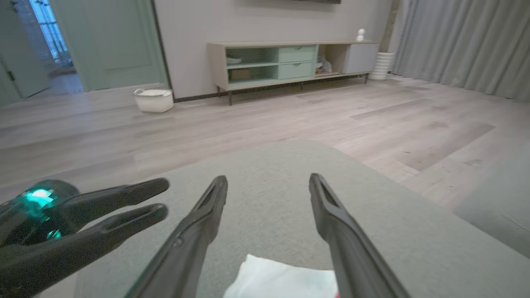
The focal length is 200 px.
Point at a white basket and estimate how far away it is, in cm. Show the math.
Pixel: (153, 99)
Endpoints: (135, 100), (173, 101)
Span in pixels = √((173 − 135)² + (101 − 100)²) = 38 px
Actual span ≈ 31.2 cm
Distance = focal length × actual span / span in pixels = 200 × 31.2 / 38 = 164.2 cm
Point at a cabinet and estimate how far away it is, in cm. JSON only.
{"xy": [290, 61], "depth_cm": 194.9}
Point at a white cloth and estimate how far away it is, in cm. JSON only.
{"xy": [281, 281], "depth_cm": 18.6}
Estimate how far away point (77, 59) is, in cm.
216.3
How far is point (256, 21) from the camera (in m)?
1.93
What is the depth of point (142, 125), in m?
1.55
